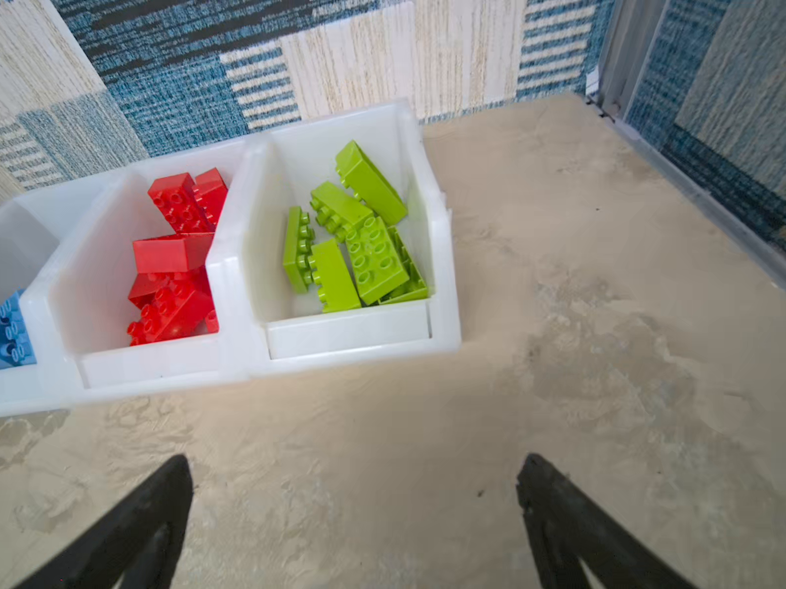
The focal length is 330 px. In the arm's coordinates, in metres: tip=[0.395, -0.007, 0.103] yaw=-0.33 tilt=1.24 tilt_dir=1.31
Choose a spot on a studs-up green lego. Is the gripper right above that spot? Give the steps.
Studs-up green lego: pixel (358, 171)
Going straight down, the gripper lands at: (390, 543)
Error right in the picture ≈ 0.003 m
Error up in the picture ≈ 0.198 m
Picture right, in the arm's axes = (cos(yaw), sin(yaw)) = (cos(-0.33), sin(-0.33)) = (0.946, -0.324)
Picture up, in the arm's axes = (-sin(yaw), cos(yaw)) = (0.324, 0.946)
Move = error right × picture right + error up × picture up = 0.003 × (0.946, -0.324) + 0.198 × (0.324, 0.946) = (0.067, 0.186) m
New position = tip + move = (0.395, -0.007) + (0.067, 0.186) = (0.462, 0.179) m
Distance to move = √(0.067² + 0.186²) = 0.198 m
Lined up (within 0.02 m)? 0.198 ≥ 0.02, so no
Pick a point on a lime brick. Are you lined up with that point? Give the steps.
Lime brick: pixel (299, 237)
Going straight down, the gripper lands at: (390, 543)
Error right in the picture ≈ -0.048 m
Error up in the picture ≈ 0.174 m
Picture right, in the arm's axes = (cos(yaw), sin(yaw)) = (cos(-0.33), sin(-0.33)) = (0.946, -0.324)
Picture up, in the arm's axes = (-sin(yaw), cos(yaw)) = (0.324, 0.946)
Move = error right × picture right + error up × picture up = -0.048 × (0.946, -0.324) + 0.174 × (0.324, 0.946) = (0.011, 0.180) m
New position = tip + move = (0.395, -0.007) + (0.011, 0.180) = (0.406, 0.173) m
Distance to move = √(0.011² + 0.180²) = 0.180 m
Lined up (within 0.02 m)? 0.180 ≥ 0.02, so no
